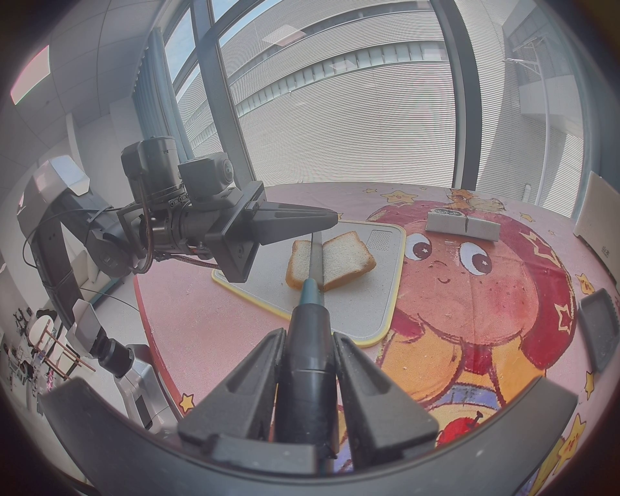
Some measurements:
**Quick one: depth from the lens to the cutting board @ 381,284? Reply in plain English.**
About 6.6 in from the camera.

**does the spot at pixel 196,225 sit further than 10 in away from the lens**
No.

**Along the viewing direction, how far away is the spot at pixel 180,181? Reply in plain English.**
The camera is 5.2 in from the spot at pixel 180,181.

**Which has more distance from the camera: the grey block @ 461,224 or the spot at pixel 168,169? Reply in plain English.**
The grey block @ 461,224 is farther.

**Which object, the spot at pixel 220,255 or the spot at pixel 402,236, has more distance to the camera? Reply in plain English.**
The spot at pixel 402,236, I'd say.

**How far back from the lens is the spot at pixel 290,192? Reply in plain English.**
20.5 in or so.

